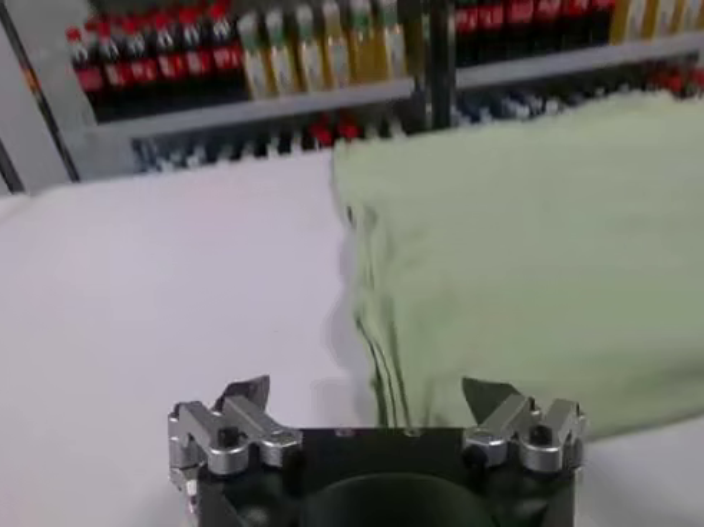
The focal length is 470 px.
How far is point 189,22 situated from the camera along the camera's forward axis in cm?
111.8

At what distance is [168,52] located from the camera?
1.142 metres

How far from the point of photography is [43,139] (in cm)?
183.9

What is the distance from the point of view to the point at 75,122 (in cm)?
119.4

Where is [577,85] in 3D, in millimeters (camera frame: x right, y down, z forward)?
(612, -485, 1305)

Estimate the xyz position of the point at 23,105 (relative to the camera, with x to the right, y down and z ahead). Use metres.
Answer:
(-1.254, -0.604, 1.766)

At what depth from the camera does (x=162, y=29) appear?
1113 mm

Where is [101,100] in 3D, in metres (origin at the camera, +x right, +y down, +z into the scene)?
(-0.638, -0.412, 1.183)

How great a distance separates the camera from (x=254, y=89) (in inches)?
47.59

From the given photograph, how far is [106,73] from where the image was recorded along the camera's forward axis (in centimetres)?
114.9

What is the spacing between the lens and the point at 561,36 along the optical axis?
3.967 feet

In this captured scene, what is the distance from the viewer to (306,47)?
119.0cm
